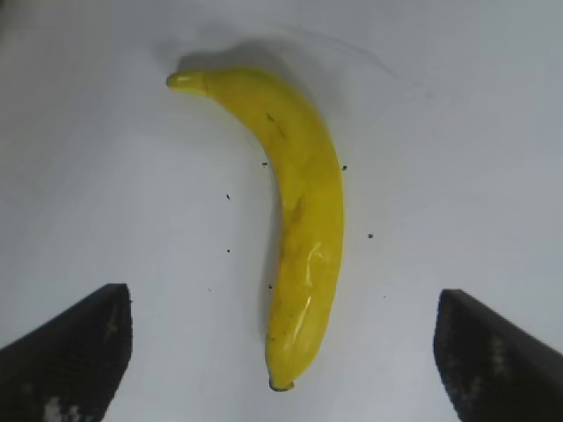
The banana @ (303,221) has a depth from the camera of 23 cm.
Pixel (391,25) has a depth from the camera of 26 cm.
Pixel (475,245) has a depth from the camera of 26 cm.
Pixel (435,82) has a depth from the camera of 26 cm.
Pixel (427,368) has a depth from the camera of 27 cm.
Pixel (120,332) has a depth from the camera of 11 cm.
